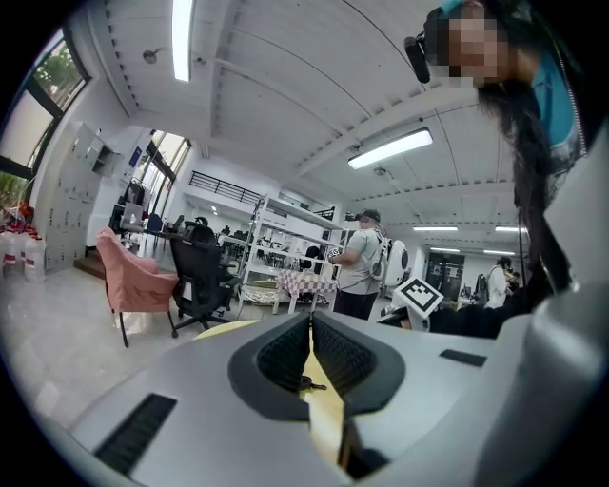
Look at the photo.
Input: From this vantage point, how far off is the spot at pixel (394, 209)? (in metres)
Output: That's 3.64 m.
Input: which of the spot at pixel (433, 175) and the spot at pixel (211, 296) does the camera see from farther away
Output: Looks like the spot at pixel (433, 175).
Input: I need to know which is nearer the camera, the spot at pixel (271, 152) or the spot at pixel (217, 320).
Output: The spot at pixel (217, 320), it seems.
Input: Can you estimate how far the spot at pixel (217, 320) is from the spot at pixel (271, 152)? (in metres)
Output: Looks like 2.96 m.
Input: How far from the camera would you say the spot at pixel (389, 127) is? (in metres)
Output: 1.41 m.
Input: Need depth of the spot at pixel (419, 142) from the camera. (in metres)
Output: It's about 1.13 m away.
Input: What's the as-the-crow-flies distance from the spot at pixel (211, 296) to the spot at pixel (394, 209)? (in metres)
Output: Straight line: 4.40 m.
Input: I want to know how far the spot at pixel (433, 175) is from the spot at pixel (419, 142). (in metres)
Output: Just about 1.27 m.
